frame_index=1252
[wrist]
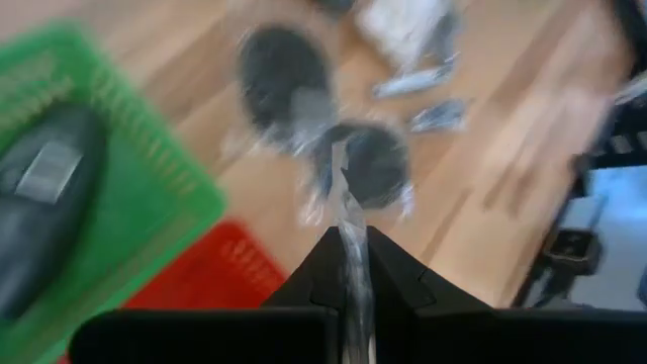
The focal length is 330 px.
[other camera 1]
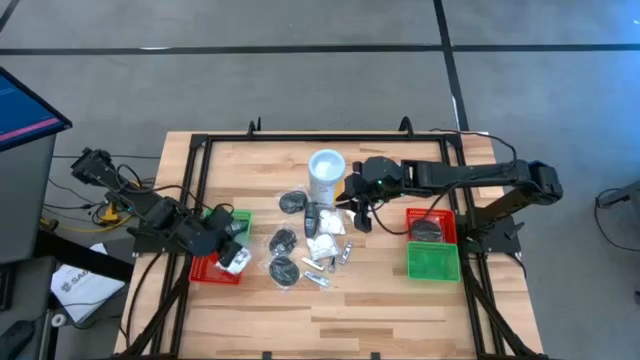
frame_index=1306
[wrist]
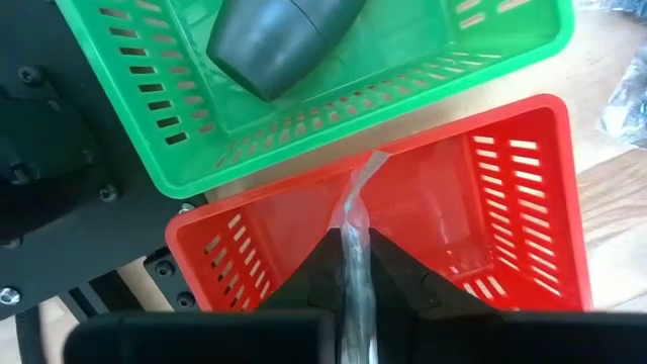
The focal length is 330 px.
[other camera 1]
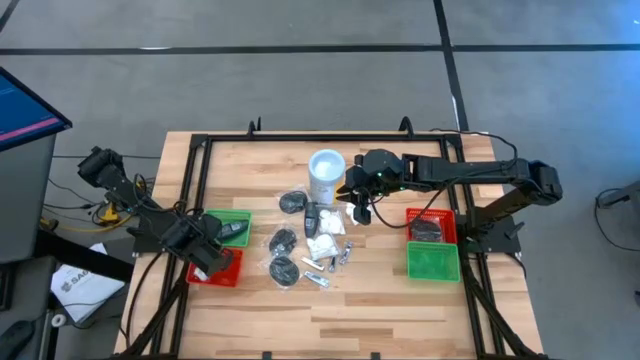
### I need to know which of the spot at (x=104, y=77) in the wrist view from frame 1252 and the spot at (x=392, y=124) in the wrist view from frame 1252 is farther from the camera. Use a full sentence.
Of the spot at (x=104, y=77) in the wrist view from frame 1252 and the spot at (x=392, y=124) in the wrist view from frame 1252, the one farther from the camera is the spot at (x=392, y=124) in the wrist view from frame 1252.

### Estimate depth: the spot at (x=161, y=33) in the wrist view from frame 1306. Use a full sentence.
In camera coordinates, the spot at (x=161, y=33) in the wrist view from frame 1306 has a depth of 13.8 centimetres.

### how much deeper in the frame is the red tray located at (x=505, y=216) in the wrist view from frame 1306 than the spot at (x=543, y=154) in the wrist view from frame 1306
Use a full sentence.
Measured from the camera, the red tray located at (x=505, y=216) in the wrist view from frame 1306 sits behind the spot at (x=543, y=154) in the wrist view from frame 1306 by 3.6 centimetres.

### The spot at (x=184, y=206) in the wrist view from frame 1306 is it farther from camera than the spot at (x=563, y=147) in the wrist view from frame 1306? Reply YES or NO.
YES.

